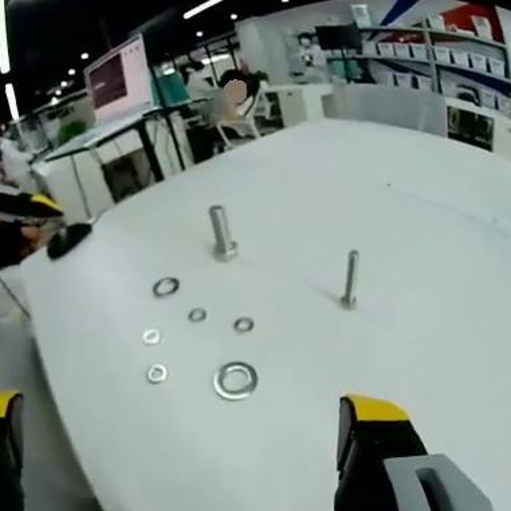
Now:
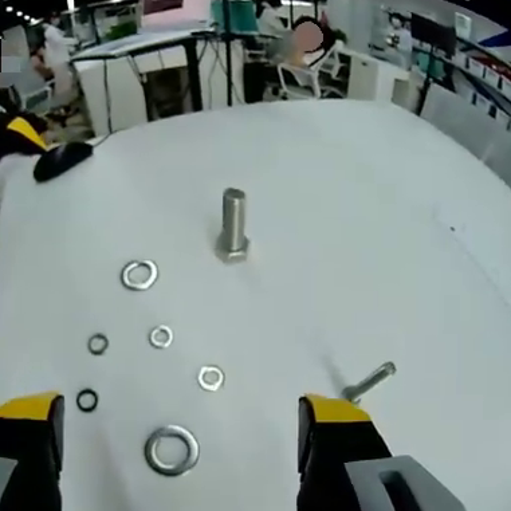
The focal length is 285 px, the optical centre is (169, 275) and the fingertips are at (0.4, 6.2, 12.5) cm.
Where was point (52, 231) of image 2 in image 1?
[82, 285]
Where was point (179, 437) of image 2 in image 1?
[237, 371]
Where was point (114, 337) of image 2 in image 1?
[162, 328]
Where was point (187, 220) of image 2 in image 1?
[185, 245]
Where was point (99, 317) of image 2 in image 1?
[146, 321]
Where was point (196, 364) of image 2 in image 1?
[230, 322]
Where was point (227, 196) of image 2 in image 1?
[212, 211]
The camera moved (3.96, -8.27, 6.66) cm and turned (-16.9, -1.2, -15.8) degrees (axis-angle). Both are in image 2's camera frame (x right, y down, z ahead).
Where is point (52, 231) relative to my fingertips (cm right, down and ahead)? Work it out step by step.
Same point in image 1: (82, 285)
Lens distortion: small
With the camera's turn undone = (82, 285) rotated by (16.9, 1.2, 15.8) degrees = (97, 176)
Parallax in y = 176 − 231 = -55 px
Pixels from centre = 176 − 275 = -99 px
Depth = (focal length × move down − pixels from centre × move ahead) ÷ parallax = (285 × (-8.27) − (-99) × 6.66) ÷ (-55) = (-2356.95 − (-659.34)) ÷ (-55) = -1697.61 ÷ (-55) = 30.9 cm
Right of the camera ≈ -13.5 cm
Down from the camera ≈ -5.1 cm
From the fingertips = (right, down, depth) − fingertips = (-13.5, -5.1, 30.9) − (0.4, 6.2, 12.5) = (-13.9, -11.3, 18.4) cm
Between the fingers? no
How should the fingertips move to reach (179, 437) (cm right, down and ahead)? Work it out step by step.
Same point in image 1: (237, 371)
Lens distortion: too large to triangulate
Depth by eye ≈ 16.6 cm
Right of the camera ≈ 0.6 cm
Down from the camera ≈ 10.7 cm
From the fingertips = (right, down, depth) − fingertips = (0.6, 10.7, 16.6) − (0.4, 6.2, 12.5) = (0.2, 4.5, 4.1) cm
Between the fingers? no
